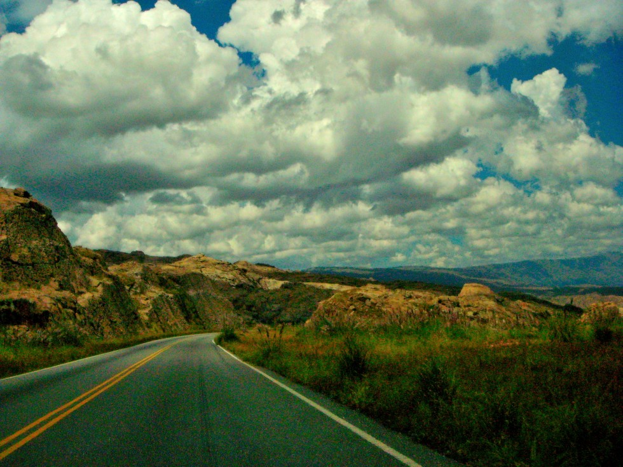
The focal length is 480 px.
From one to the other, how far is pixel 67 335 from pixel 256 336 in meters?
15.9

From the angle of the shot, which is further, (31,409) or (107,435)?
(31,409)

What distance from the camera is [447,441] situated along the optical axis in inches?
269

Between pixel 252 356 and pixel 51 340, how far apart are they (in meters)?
13.0

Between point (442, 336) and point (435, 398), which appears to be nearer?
point (435, 398)

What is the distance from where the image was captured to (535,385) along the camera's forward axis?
28.7 feet

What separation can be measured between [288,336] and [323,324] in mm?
5753

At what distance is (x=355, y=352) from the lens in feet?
41.1

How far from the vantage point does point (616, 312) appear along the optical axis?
14844mm

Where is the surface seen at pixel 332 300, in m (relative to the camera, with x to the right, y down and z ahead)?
(1.66, 5.43, 38.78)

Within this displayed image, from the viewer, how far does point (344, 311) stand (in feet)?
112

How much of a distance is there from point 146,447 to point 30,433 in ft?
7.46

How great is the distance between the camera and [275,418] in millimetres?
8633

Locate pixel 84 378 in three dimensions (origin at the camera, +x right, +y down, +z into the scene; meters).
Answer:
(-7.20, 4.60, 15.29)

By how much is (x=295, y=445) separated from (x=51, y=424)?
4486mm

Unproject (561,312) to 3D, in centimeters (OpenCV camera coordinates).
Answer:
(795, 252, 1530)

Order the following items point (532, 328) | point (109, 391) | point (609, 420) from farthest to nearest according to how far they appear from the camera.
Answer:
1. point (532, 328)
2. point (109, 391)
3. point (609, 420)

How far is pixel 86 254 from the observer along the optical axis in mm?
60094

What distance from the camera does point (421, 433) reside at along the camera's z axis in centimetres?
728

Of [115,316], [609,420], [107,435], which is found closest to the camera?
[609,420]

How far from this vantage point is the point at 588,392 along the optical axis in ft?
25.3

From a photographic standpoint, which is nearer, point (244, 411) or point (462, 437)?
point (462, 437)

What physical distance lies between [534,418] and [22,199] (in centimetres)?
5090
